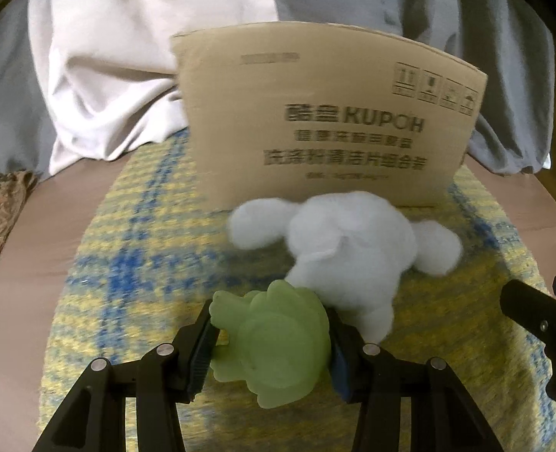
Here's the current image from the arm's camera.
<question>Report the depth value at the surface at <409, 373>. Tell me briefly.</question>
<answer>Depth: 62 millimeters.</answer>
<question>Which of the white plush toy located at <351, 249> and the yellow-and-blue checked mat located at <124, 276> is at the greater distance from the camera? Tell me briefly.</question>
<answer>The yellow-and-blue checked mat is deeper.</answer>
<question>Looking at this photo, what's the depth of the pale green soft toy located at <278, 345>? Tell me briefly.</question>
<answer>I'd estimate 81 millimeters.</answer>
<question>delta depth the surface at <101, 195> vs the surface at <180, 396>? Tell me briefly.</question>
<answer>I'd say 195 millimeters.</answer>
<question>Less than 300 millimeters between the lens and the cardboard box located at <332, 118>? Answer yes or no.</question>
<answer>Yes.</answer>
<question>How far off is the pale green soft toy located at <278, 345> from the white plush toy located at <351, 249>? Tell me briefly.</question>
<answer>50 millimeters or so.</answer>
